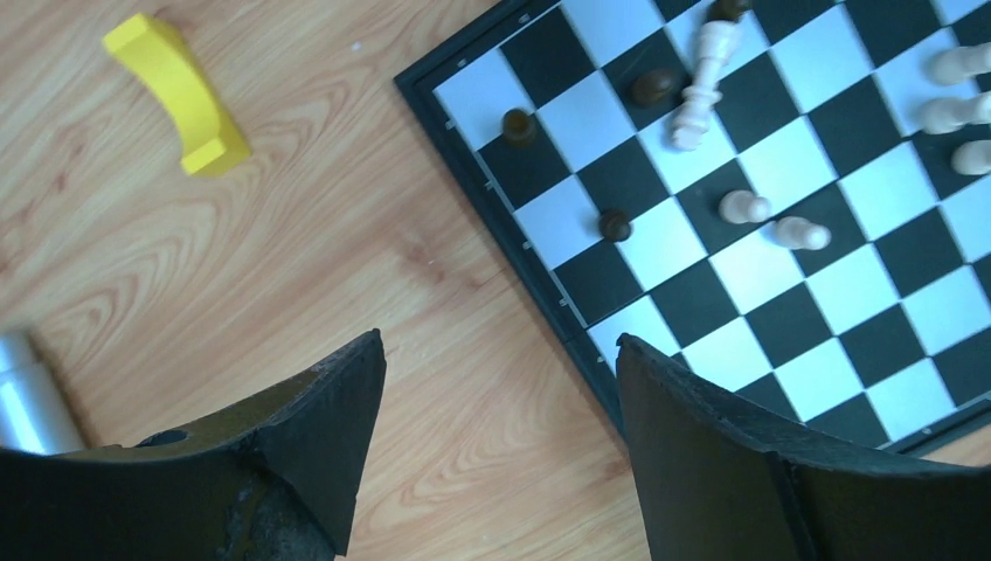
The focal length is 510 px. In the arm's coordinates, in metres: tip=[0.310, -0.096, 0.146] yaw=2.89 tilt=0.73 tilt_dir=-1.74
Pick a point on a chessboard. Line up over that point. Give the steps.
Chessboard: at (837, 332)
Spot straight below the gripper: (517, 283)
Gap right in the picture ~ 0.166 m
Gap up in the picture ~ -0.022 m
Picture right, in the arm's axes = (cos(yaw), sin(yaw)) = (cos(2.89), sin(2.89)) = (-0.969, 0.249)
Picture up, in the arm's axes = (-sin(yaw), cos(yaw)) = (-0.249, -0.969)
Move = gap right * picture right + gap up * picture up = 0.166 * (-0.969, 0.249) + (-0.022) * (-0.249, -0.969) = (-0.155, 0.063) m
New position = tip + move = (0.310, -0.096) + (-0.155, 0.063) = (0.155, -0.033) m
Distance to move = sqrt((-0.155)**2 + 0.063**2) = 0.167 m
Already lined up (within 0.02 m)? 0.167 >= 0.02, so no
